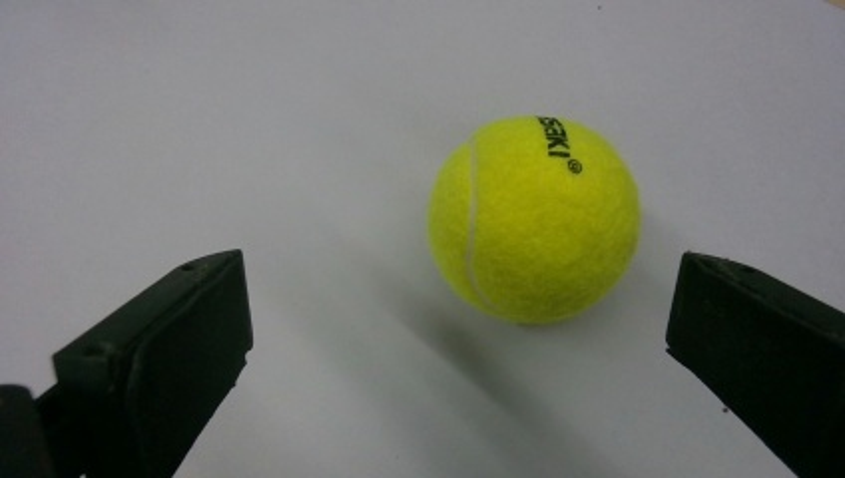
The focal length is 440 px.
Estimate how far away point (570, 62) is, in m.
0.208
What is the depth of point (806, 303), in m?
0.068
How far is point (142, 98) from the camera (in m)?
0.210
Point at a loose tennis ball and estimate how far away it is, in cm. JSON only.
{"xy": [533, 222], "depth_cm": 11.0}
